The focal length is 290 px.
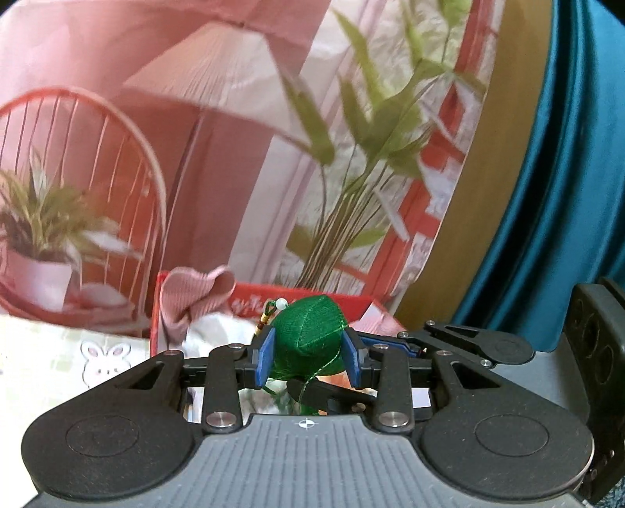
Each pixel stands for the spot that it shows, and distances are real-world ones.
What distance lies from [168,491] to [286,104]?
408mm

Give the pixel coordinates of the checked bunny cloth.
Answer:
[59,352]

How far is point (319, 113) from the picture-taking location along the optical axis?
14.92 inches

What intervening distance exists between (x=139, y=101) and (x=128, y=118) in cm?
2.5

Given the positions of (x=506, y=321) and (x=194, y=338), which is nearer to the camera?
(x=194, y=338)

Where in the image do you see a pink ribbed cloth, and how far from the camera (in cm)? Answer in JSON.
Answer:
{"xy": [195, 301], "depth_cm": 26.5}

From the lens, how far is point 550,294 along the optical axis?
1.612ft

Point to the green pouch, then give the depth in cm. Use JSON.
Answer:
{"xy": [313, 339], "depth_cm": 13.4}

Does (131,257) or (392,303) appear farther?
(392,303)

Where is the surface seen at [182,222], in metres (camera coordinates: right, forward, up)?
(-0.171, 0.380, 0.058)

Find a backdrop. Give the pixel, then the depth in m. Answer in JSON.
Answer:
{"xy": [195, 137], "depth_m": 0.331}

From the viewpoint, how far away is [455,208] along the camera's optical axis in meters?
0.582

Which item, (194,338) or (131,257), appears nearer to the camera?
(194,338)

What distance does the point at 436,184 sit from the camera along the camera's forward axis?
1.657 feet

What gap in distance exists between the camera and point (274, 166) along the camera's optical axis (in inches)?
15.59

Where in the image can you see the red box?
(291, 292)

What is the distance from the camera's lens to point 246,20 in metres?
0.278

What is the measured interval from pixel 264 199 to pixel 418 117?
0.296 meters

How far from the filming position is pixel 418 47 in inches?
14.30

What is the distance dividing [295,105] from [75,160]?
1.008ft

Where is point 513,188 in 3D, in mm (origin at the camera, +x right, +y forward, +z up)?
(545, 619, 200)

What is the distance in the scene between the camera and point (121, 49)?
239 mm
